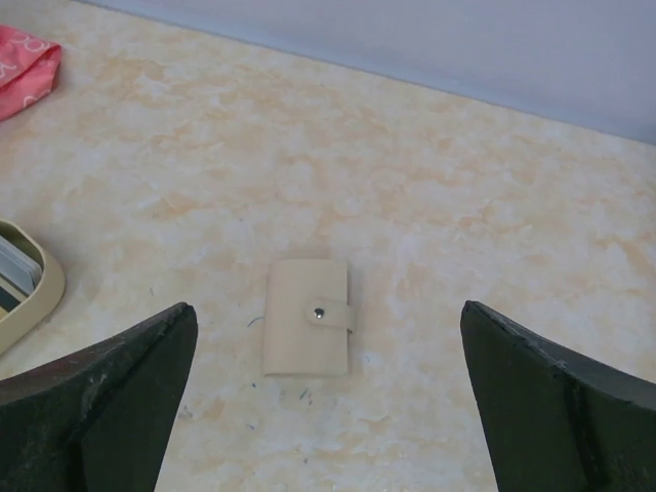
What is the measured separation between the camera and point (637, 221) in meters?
0.483

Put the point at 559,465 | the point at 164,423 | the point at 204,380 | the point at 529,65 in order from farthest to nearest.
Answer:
1. the point at 529,65
2. the point at 204,380
3. the point at 164,423
4. the point at 559,465

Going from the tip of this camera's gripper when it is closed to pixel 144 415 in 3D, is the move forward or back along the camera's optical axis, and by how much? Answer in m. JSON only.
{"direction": "back", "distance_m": 0.042}

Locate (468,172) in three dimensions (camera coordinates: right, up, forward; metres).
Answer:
(0.161, 0.083, 0.501)

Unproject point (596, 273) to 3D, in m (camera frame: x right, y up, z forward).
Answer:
(0.280, -0.028, 0.453)

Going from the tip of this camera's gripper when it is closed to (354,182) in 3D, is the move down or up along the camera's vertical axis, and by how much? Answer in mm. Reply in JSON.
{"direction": "up", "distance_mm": 90}

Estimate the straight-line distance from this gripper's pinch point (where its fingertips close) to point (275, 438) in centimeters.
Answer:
26.7

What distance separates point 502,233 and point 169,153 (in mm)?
372

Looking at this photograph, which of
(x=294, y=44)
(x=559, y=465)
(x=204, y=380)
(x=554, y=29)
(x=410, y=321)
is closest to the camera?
(x=559, y=465)

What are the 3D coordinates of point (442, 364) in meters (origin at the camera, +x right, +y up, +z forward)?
(0.105, -0.109, 0.405)

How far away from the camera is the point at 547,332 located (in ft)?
1.385

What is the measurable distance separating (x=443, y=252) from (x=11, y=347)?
1.348 ft

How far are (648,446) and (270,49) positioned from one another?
1.944 ft

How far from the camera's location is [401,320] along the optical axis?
42.1 cm

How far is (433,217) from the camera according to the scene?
18.58 inches

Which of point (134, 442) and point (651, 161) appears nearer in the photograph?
point (134, 442)

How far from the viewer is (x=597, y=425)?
2.80 inches

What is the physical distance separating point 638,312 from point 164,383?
0.479m

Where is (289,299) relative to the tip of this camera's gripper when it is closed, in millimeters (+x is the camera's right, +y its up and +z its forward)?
(-35, -27, 251)

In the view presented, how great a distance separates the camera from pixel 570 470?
0.079 meters

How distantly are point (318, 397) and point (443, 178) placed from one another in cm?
27.2

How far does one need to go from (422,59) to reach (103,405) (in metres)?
0.539

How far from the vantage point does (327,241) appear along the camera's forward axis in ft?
1.488

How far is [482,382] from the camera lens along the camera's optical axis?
0.126m

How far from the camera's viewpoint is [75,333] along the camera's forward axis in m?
0.402

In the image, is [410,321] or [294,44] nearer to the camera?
[410,321]

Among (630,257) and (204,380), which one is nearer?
(204,380)
